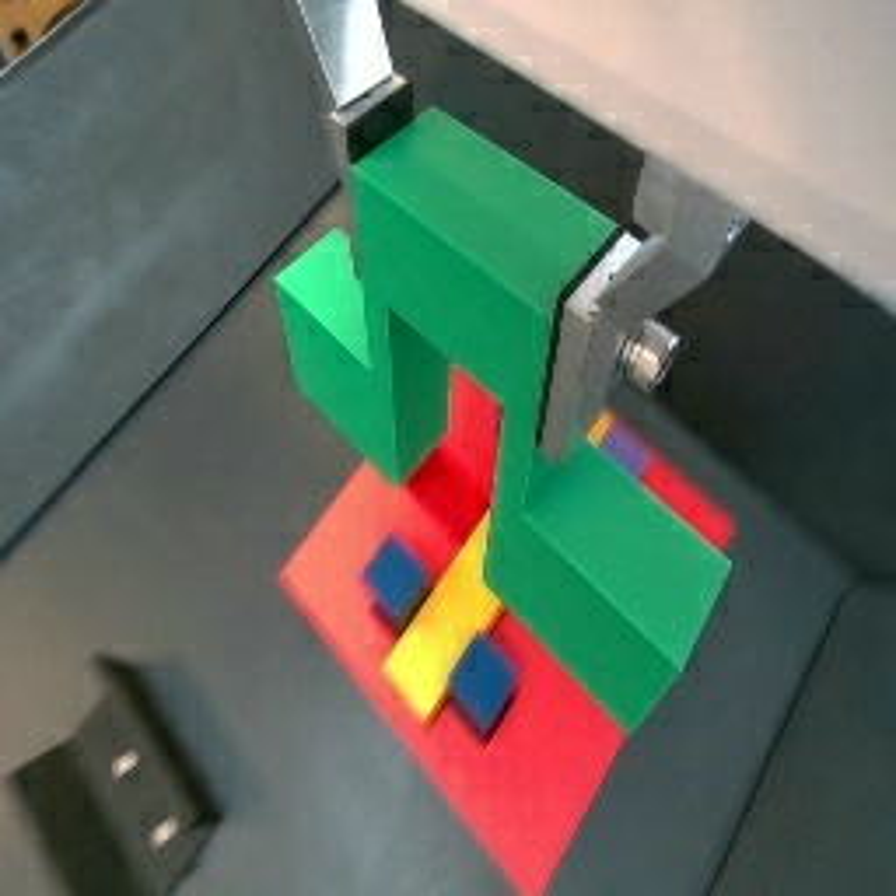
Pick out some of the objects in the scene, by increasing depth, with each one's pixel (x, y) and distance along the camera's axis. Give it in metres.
1. blue block: [484, 680]; 0.307 m
2. blue block: [397, 579]; 0.329 m
3. red board: [530, 789]; 0.338 m
4. blue block: [631, 453]; 0.345 m
5. yellow block: [460, 607]; 0.348 m
6. black metal bracket: [120, 810]; 0.392 m
7. red board: [659, 477]; 0.396 m

